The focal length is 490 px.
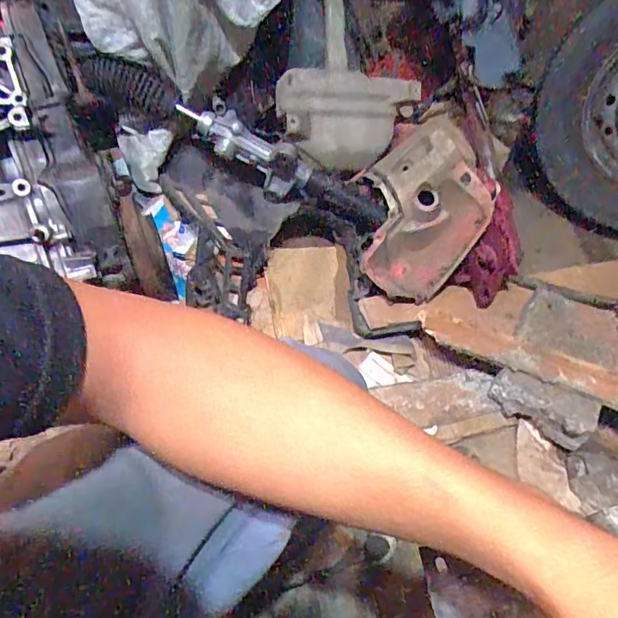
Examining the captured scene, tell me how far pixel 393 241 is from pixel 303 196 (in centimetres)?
19.7

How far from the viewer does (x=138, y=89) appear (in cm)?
82.2

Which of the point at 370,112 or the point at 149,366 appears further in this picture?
the point at 370,112

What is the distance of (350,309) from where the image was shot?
0.98m

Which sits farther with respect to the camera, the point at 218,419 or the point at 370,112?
the point at 370,112

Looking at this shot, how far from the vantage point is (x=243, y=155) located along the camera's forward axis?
88.9 centimetres

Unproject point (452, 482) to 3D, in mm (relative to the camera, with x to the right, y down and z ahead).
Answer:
(65, 78, 223)

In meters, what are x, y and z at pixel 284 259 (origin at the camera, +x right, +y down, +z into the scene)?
(-0.044, -0.090, 0.905)

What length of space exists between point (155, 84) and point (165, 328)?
68.6cm

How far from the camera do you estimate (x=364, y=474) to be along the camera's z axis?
23.6 cm

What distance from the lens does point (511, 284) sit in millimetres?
983

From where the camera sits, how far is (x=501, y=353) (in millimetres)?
819

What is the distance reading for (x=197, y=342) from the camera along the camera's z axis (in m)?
0.26

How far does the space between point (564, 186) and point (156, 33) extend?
38.09 inches

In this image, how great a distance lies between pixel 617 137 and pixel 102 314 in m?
1.25

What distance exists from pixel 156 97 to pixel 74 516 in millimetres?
713

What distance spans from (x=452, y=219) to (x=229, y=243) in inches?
16.60

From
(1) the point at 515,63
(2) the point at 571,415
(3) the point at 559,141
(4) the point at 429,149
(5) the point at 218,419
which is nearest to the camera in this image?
(5) the point at 218,419

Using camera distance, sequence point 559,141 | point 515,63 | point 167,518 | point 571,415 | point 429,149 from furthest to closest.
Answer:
1. point 559,141
2. point 515,63
3. point 429,149
4. point 571,415
5. point 167,518

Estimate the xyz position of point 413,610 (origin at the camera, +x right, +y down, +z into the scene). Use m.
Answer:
(0.145, 0.420, 0.690)

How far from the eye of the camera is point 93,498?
0.32 m

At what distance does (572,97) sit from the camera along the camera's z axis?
1114 mm

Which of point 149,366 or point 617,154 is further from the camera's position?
point 617,154
